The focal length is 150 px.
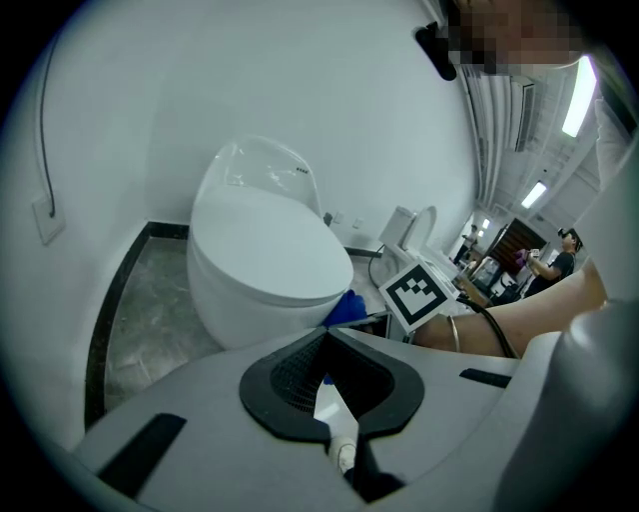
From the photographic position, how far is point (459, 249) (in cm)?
430.8

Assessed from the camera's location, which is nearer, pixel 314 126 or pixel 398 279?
pixel 398 279

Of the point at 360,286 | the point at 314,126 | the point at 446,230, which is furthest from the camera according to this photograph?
the point at 446,230

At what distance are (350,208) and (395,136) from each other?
736 millimetres

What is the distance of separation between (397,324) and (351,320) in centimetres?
9.1

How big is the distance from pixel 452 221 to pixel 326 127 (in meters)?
3.630

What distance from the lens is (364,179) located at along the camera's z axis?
1122 millimetres

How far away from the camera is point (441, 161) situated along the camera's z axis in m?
1.433

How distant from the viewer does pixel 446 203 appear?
6.997 ft

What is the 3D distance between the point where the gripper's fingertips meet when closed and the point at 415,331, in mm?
109

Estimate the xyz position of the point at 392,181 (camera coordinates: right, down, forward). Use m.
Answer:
(0.666, -0.700, 1.272)

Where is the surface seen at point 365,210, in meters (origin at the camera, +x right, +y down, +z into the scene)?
(0.402, -0.415, 1.336)

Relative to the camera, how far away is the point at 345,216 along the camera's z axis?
49.79 inches

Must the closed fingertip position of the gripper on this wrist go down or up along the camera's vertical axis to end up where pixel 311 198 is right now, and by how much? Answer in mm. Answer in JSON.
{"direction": "up", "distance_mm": 285}

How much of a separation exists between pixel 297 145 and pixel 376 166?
0.685 m

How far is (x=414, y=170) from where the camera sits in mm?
1318

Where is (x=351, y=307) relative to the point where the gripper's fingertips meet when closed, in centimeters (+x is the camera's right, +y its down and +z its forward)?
(4.4, 3.9, 14.5)

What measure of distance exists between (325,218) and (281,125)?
60.8cm

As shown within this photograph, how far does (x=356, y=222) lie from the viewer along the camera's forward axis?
1375 mm

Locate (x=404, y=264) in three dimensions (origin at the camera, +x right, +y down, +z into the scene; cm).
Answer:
(68.2, 7.6, 115.9)

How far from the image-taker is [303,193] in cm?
58.4

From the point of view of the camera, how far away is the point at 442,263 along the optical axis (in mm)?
1640

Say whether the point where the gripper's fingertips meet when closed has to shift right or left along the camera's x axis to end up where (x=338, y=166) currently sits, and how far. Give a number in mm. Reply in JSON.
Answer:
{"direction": "right", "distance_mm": 107}

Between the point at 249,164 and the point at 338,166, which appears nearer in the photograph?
the point at 249,164

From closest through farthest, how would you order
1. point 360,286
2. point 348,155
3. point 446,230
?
point 348,155 < point 360,286 < point 446,230

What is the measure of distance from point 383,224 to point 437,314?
5.254 feet

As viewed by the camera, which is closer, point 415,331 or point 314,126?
point 415,331
